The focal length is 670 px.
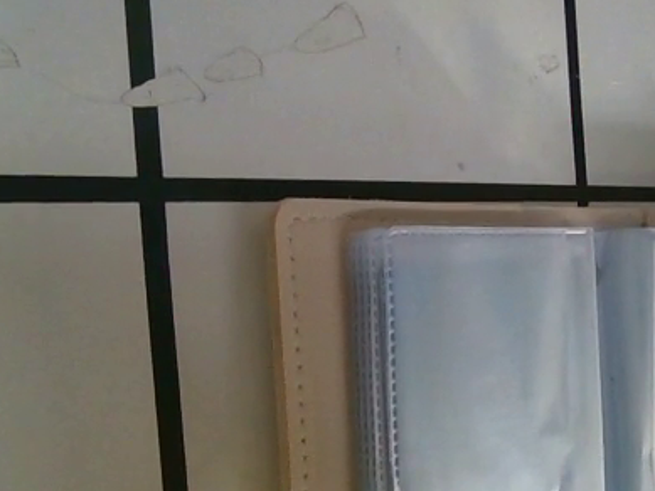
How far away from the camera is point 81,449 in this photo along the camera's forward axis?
10.0cm

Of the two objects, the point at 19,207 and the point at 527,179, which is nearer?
the point at 19,207

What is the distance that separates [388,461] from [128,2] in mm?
87

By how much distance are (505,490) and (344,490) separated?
0.113 ft

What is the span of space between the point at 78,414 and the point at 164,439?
1.4 centimetres

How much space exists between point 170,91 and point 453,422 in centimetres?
7.6

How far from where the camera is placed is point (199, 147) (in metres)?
0.112

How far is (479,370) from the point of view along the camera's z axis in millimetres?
125

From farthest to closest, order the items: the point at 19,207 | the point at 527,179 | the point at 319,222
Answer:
1. the point at 527,179
2. the point at 319,222
3. the point at 19,207

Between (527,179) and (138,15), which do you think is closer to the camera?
(138,15)

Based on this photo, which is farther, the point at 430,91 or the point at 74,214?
the point at 430,91

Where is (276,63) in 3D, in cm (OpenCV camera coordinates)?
(-0.9, -3.2, 12.0)

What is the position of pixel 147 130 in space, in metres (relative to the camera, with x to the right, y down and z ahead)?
(-0.028, -0.018, 0.108)

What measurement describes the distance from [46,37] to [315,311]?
2.32 inches

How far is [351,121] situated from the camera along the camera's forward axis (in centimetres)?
12.6

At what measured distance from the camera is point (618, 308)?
0.480 ft

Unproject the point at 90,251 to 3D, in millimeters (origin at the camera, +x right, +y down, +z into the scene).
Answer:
(-35, 1, 103)

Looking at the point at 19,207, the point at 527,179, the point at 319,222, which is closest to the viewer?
the point at 19,207

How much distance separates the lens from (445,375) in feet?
0.399

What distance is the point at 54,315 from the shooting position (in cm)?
10.0

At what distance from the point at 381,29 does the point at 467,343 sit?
62 millimetres

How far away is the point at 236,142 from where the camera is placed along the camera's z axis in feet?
0.378

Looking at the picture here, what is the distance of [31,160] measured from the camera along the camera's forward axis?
100 millimetres
